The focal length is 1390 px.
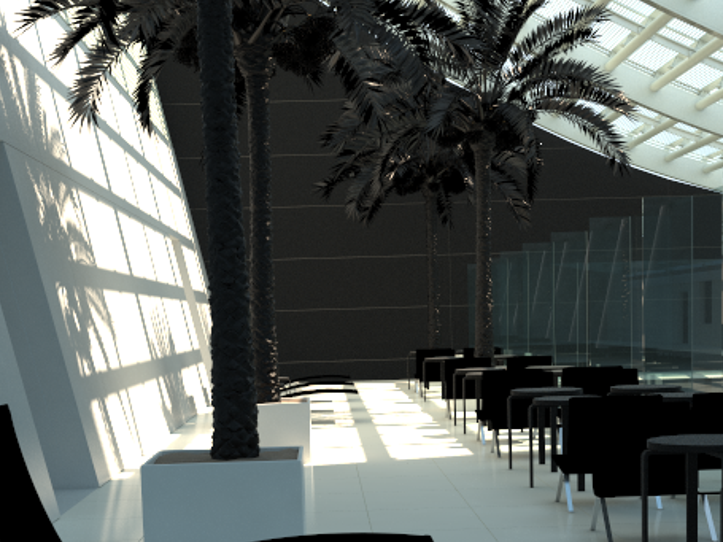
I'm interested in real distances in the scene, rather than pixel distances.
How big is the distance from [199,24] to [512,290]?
17002 mm

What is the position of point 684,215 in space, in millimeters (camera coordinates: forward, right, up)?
(14354, 3280, 543)

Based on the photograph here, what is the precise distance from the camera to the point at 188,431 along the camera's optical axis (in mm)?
19405

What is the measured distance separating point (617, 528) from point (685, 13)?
13442 millimetres

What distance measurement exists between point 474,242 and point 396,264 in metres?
1.95

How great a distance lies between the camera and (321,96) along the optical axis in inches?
1336

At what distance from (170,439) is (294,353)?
51.2 ft

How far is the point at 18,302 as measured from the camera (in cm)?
1289

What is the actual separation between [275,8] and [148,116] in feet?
7.81

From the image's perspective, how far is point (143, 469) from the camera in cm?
849

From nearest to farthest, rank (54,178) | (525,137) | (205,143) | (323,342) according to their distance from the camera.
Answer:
(205,143), (54,178), (525,137), (323,342)

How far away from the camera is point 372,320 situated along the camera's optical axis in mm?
33789

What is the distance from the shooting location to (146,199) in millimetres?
24394

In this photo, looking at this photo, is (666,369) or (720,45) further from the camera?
(720,45)

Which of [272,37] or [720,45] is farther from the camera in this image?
[720,45]

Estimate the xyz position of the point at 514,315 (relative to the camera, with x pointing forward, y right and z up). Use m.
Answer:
(25.66, 2.80, -0.84)

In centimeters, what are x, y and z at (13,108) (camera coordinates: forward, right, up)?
(1394, -340, 155)

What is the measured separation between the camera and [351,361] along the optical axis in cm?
3374

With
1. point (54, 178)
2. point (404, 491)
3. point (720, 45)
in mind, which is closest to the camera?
point (404, 491)

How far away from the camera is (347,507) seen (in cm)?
1099

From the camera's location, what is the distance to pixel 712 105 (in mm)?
27510

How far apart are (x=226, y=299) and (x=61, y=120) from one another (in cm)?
849

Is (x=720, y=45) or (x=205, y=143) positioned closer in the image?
(x=205, y=143)
